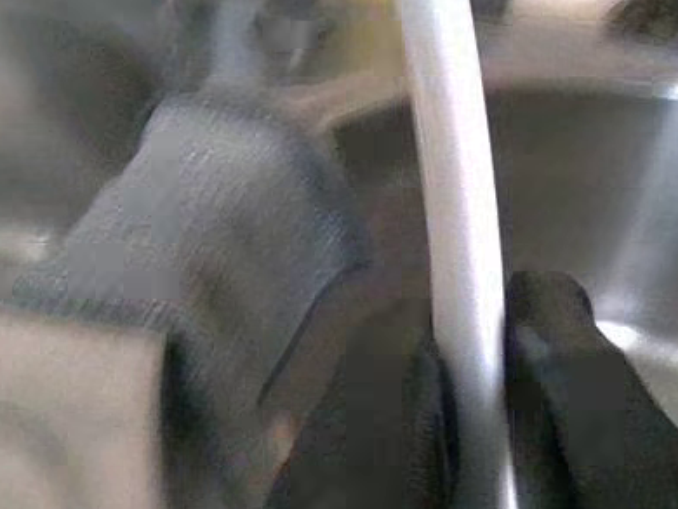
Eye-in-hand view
[request] what's the gap in depth from the white utensil seen at [447, 148] to the grey cloth seen at [202, 228]
Options: 5.7 in | 3.6 in | 14.7 in | 9.2 in
[reply] 5.7 in
[request] Say the depth of the spot at [258, 181].
Options: 10.1 in | 21.7 in
[reply] 10.1 in
[request] What's the distance to the spot at [343, 96] from the camera position?
Options: 6.4 in | 46.1 in | 23.9 in | 12.4 in
[reply] 12.4 in
[request] I wonder if the spot at [157, 146] is further away from the camera than the spot at [136, 216].
Options: Yes | No
[reply] Yes
[request] Compare the depth of the spot at [266, 209] and the spot at [586, 384]. Which is farther?
Options: the spot at [586, 384] | the spot at [266, 209]
[reply] the spot at [266, 209]
[request] Say the depth of the spot at [677, 26].
Options: 4.5 in | 14.7 in | 9.9 in | 6.7 in
[reply] 14.7 in
[request] how far apart the grey cloth seen at [202, 228] and the spot at [136, 216]
[reply] 0.8 in.
